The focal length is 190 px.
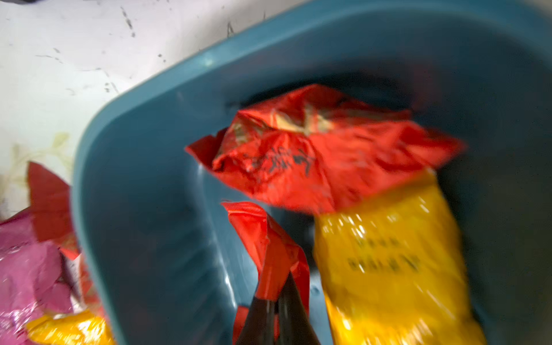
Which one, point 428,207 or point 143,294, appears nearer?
point 428,207

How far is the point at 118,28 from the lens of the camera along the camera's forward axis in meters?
0.138

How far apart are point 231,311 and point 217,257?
41mm

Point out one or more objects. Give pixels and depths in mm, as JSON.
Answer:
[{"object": "crinkly red tea bag", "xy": [269, 248], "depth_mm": 82}]

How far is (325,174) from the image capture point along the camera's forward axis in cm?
6.3

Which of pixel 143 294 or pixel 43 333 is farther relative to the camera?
pixel 43 333

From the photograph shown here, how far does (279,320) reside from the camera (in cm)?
6.9

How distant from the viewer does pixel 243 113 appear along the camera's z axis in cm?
7.3

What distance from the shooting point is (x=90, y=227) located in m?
0.084

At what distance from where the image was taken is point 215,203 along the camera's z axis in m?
0.138

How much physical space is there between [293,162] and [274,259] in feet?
0.131

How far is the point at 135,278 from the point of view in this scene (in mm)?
97

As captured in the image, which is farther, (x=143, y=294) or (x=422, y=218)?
(x=143, y=294)

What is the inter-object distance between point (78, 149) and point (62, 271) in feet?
0.783

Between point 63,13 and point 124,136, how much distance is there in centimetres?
16.3

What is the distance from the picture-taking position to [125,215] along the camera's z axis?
0.314 feet

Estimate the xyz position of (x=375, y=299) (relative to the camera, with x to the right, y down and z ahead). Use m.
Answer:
(0.042, 0.050, 0.080)

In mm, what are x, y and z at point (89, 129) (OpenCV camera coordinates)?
(-67, -13, 71)
